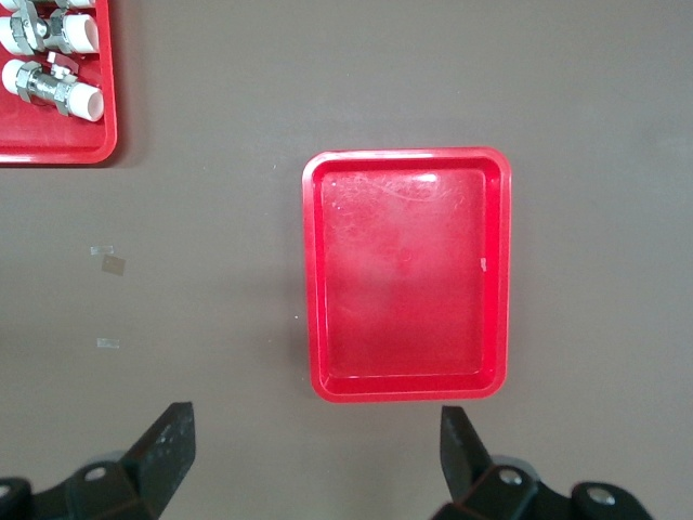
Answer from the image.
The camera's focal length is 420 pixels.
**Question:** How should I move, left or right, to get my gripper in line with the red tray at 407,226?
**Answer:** right

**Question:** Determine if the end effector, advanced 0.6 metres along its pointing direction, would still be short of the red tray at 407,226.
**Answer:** no

